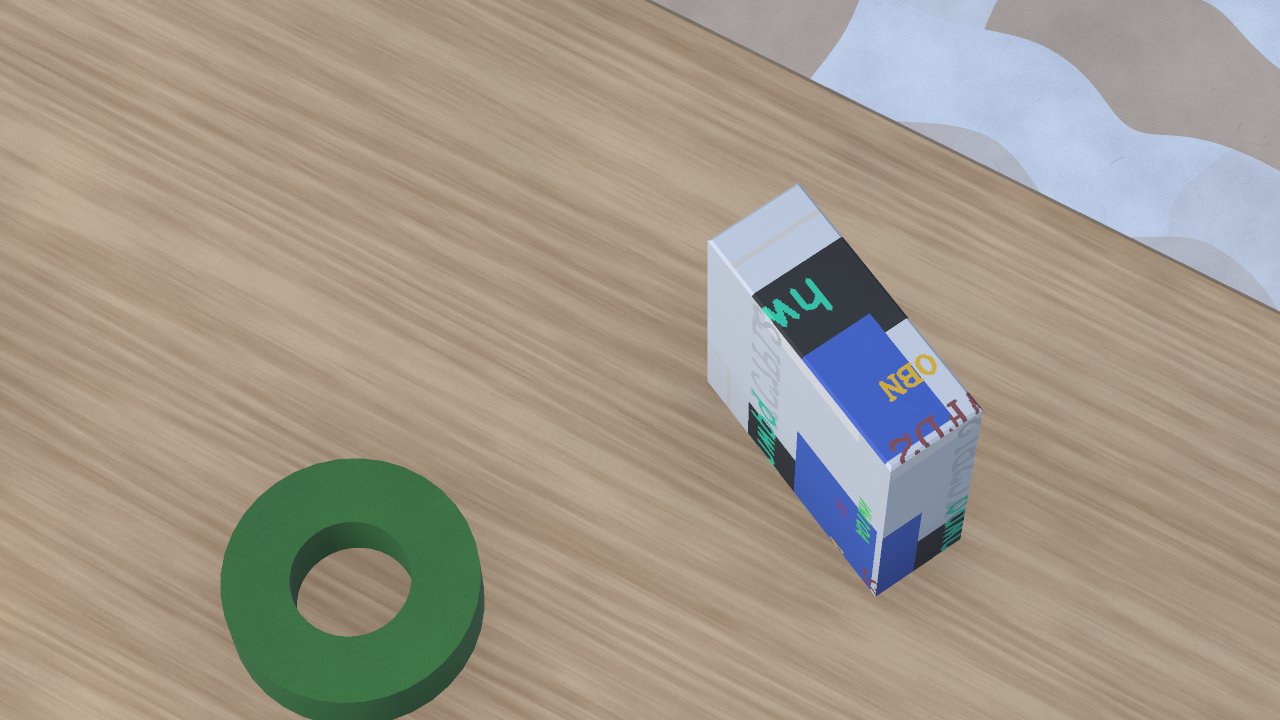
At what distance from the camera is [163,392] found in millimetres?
1003

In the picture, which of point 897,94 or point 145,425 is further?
point 897,94

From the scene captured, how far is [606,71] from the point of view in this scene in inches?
40.99

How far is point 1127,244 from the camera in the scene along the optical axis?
1016 millimetres

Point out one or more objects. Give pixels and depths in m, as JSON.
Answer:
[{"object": "box", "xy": [839, 389], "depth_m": 0.902}]

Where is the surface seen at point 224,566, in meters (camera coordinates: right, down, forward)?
(-0.109, 0.054, 0.962)

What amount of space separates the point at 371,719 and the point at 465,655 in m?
0.030

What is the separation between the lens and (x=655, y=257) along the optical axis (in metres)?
1.017

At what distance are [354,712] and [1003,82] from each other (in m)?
0.836

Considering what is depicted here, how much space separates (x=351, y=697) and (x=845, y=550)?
5.39 inches

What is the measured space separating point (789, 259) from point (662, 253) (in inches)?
4.15

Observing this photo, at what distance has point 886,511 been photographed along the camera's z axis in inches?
36.16

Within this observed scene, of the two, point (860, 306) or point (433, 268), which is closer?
point (860, 306)

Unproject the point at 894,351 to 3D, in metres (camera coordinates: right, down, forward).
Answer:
(0.063, -0.002, 0.906)

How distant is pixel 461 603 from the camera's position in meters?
0.956

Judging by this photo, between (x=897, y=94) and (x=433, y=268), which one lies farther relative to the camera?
(x=897, y=94)

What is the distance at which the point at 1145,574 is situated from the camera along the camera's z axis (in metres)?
0.977

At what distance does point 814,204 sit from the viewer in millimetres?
923
